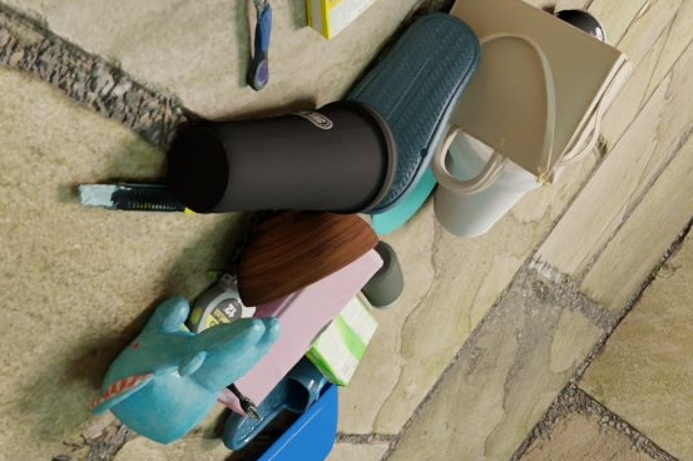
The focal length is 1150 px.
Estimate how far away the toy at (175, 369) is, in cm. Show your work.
Opposite edges: (268, 317), (164, 443)
Actual span parallel to the image plane ≈ 15.1 cm
Span in the image = sqrt((268 - 164)^2 + (443 - 317)^2) = 163 px
Distance from the camera = focal length * actual span / span in the image = 1150 * 15.1 / 163 = 106.5 cm
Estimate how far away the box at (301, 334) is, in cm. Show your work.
Opposite edges: (373, 249), (233, 411)
Actual span parallel to the image plane ≈ 23.0 cm
Span in the image = sqrt((373 - 233)^2 + (411 - 249)^2) = 214 px
Distance from the camera = focal length * actual span / span in the image = 1150 * 23.0 / 214 = 123.6 cm
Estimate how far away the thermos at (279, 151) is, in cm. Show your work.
Opposite edges: (166, 156), (395, 156)
Actual span parallel to the image plane ≈ 19.9 cm
Span in the image = 395 - 166 = 229 px
Distance from the camera = focal length * actual span / span in the image = 1150 * 19.9 / 229 = 99.9 cm
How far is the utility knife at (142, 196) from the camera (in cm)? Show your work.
Opposite edges: (79, 200), (182, 203)
Actual span parallel to the image plane ≈ 8.4 cm
Span in the image = sqrt((182 - 79)^2 + (203 - 200)^2) = 103 px
Distance from the camera = focal length * actual span / span in the image = 1150 * 8.4 / 103 = 93.8 cm
